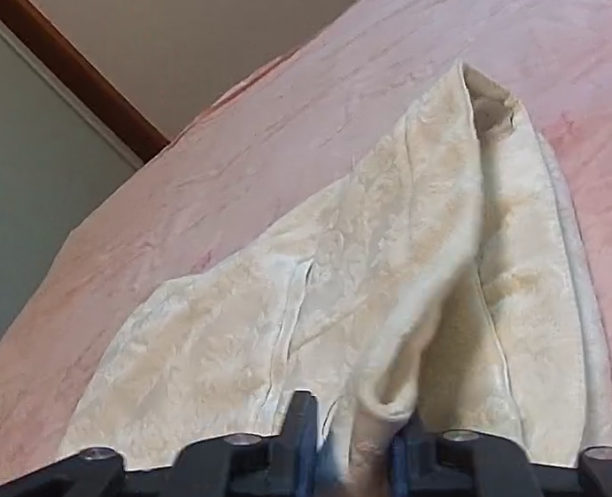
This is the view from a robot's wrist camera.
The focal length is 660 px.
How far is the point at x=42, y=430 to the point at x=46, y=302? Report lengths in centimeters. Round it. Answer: They're about 33 cm apart.
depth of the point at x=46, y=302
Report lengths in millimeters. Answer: Depth: 785 mm.
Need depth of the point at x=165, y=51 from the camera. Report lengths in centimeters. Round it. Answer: About 165 cm from the camera.
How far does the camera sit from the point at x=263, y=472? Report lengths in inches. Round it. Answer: 4 in or so.
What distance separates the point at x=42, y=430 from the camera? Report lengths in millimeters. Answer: The depth is 489 mm.
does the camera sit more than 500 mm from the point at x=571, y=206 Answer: No.
